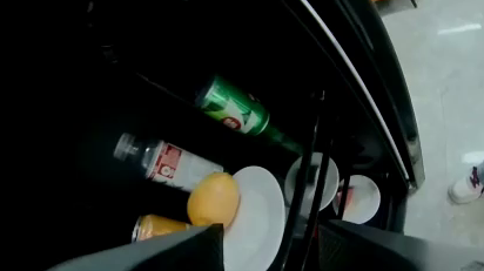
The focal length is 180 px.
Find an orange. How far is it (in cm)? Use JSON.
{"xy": [213, 200], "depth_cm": 21.0}
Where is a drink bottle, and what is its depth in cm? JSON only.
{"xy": [167, 162], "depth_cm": 23.6}
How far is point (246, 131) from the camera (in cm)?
28.3
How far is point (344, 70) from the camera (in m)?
0.19
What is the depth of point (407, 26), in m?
0.84
